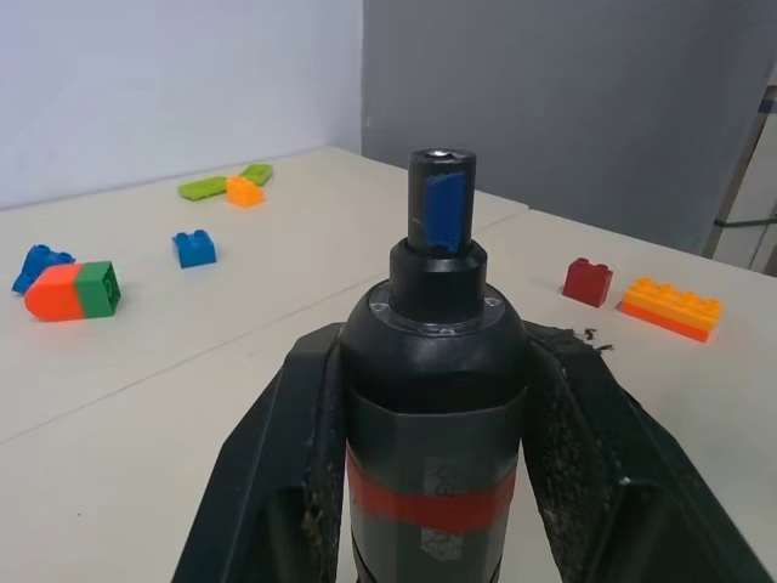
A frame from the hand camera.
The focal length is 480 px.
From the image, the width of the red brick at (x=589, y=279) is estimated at 1.3 inches.
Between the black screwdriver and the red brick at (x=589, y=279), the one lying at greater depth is the red brick.
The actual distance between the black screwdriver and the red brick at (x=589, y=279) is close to 13.4 inches.
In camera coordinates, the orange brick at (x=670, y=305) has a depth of 13.6 inches.
